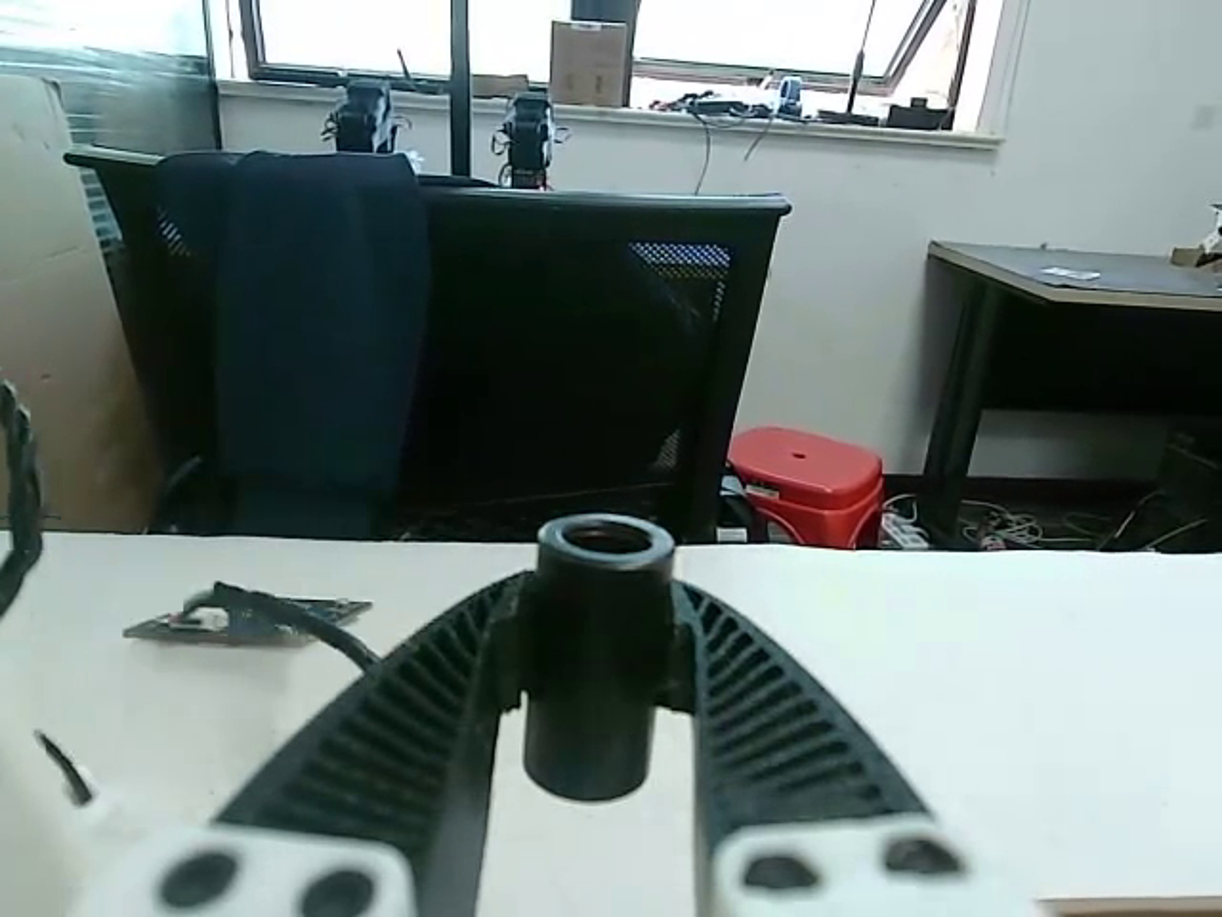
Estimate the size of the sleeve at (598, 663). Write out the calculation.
Real size ≈ 4.4 cm
Edge pixels: (590, 801), (608, 515)
Size in the image = sqrt((608 - 590)^2 + (801 - 515)^2) = 287 px
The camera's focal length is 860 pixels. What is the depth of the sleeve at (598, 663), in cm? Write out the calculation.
Distance = focal length * real size / size in the image = 860 * 4.4 / 287 = 13.2 cm
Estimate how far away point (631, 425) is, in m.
0.821
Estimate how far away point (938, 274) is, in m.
2.527
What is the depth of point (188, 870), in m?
0.072
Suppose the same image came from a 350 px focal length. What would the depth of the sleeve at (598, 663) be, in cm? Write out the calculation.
Distance = focal length * real size / size in the image = 350 * 4.4 / 287 = 5.4 cm
